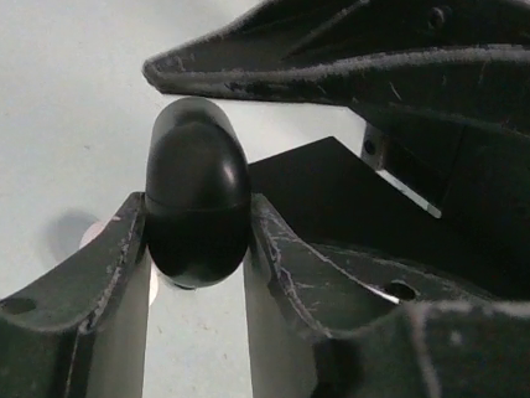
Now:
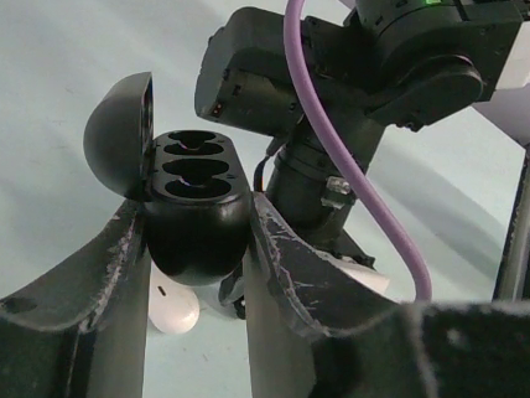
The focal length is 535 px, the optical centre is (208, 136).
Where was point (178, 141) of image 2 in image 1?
moved
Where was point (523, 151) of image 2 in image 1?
hidden
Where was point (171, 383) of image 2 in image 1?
hidden
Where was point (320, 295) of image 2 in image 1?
on the gripper
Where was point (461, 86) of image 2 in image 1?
moved
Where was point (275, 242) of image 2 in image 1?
on the gripper
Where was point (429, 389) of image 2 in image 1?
on the gripper
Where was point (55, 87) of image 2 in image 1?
out of view
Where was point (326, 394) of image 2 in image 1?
on the gripper
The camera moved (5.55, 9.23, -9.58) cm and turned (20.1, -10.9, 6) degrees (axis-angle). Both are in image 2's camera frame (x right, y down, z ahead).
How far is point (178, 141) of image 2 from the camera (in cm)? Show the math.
Same point in image 1: it moved, so can't triangulate
Estimated depth ≈ 14.5 cm
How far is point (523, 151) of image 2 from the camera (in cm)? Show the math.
Same point in image 1: hidden, so can't triangulate
Estimated depth ≈ 77.8 cm
